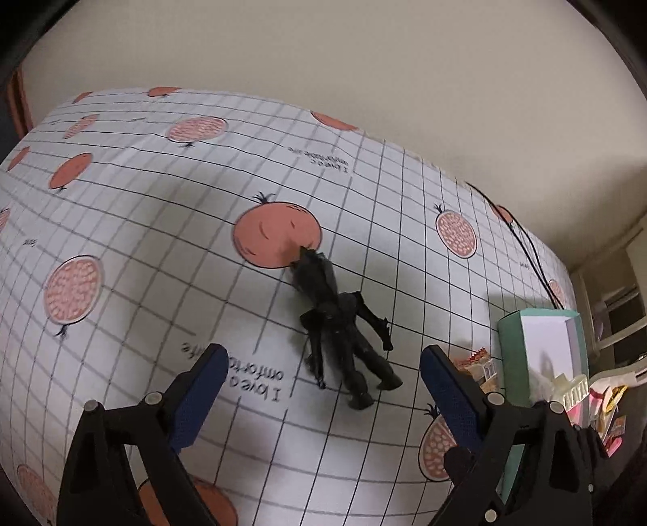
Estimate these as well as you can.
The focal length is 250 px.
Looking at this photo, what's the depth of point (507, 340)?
Roughly 0.188 m
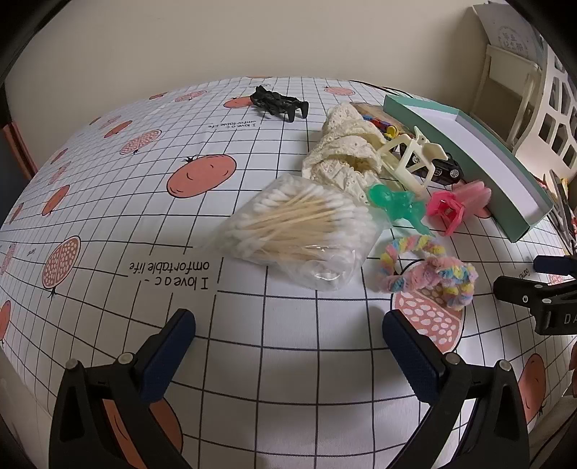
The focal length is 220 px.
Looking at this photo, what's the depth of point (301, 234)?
Roughly 0.114 m
